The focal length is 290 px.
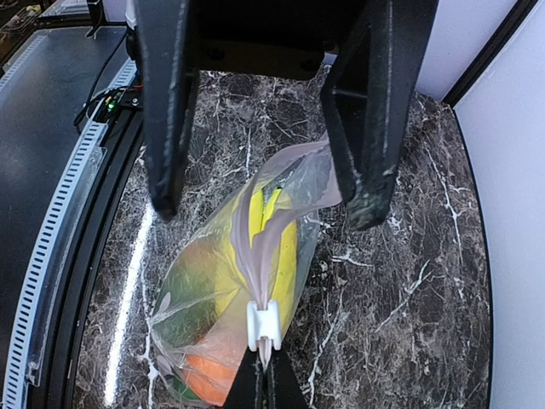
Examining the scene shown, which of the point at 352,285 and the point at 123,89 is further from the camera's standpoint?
the point at 123,89

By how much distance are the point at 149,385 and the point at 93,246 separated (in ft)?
0.710

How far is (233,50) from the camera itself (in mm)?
107

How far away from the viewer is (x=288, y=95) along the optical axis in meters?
0.570

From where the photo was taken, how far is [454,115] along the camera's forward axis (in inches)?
25.67

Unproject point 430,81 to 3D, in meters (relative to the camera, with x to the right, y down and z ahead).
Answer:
(0.460, -0.342, 0.668)

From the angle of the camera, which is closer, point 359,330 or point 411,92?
point 411,92

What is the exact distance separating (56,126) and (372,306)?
25.66 inches

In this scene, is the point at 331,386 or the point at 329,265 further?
the point at 329,265

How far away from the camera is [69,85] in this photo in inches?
19.79

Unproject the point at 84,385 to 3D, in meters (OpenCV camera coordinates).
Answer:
(-0.250, 0.251, 0.299)

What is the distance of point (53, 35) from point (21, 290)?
695mm

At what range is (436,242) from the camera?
1.561 feet

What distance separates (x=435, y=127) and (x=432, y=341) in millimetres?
488

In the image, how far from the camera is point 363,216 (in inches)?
2.91

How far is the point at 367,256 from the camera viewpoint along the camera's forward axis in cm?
44.5

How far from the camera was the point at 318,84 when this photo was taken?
59.8 centimetres

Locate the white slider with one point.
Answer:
(262, 325)
